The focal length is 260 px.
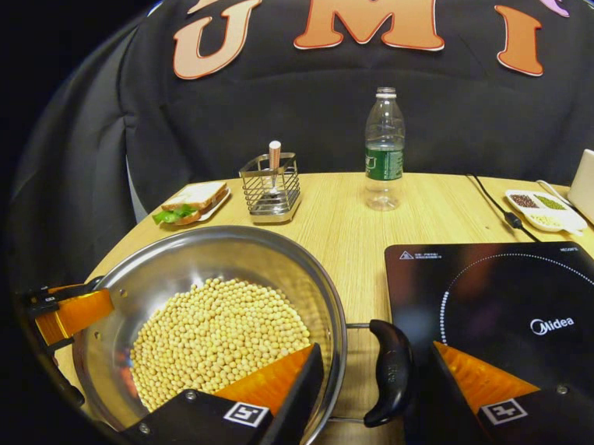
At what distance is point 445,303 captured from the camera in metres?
0.155

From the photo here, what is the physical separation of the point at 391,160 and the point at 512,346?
0.336 m

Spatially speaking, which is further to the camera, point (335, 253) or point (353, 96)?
point (353, 96)

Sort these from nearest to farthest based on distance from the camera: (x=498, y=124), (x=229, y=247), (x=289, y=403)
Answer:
(x=289, y=403), (x=229, y=247), (x=498, y=124)

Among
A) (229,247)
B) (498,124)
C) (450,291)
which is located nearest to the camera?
(450,291)

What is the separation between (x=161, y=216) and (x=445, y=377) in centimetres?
52.5

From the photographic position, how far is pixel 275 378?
0.330 feet

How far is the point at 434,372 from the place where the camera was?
0.297 feet

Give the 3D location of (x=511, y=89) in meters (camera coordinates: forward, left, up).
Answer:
(0.396, -0.531, 0.449)

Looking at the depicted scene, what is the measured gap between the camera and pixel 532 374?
2.92 inches

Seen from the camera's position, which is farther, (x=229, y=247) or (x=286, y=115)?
(x=286, y=115)

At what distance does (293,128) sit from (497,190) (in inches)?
21.51

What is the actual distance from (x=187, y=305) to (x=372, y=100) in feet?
2.032

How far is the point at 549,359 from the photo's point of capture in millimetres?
76

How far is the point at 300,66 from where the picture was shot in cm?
52.6

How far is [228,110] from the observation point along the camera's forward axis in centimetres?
64.1

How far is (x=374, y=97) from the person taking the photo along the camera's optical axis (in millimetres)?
541

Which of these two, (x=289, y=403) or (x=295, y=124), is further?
(x=295, y=124)

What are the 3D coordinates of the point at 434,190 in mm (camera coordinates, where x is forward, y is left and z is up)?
(459, -279, 80)

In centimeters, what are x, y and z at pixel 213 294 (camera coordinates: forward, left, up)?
(25.3, 9.6, -8.4)

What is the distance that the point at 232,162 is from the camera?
2.439 ft

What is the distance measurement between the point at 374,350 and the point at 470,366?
0.379ft

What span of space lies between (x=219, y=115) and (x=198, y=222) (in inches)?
15.70
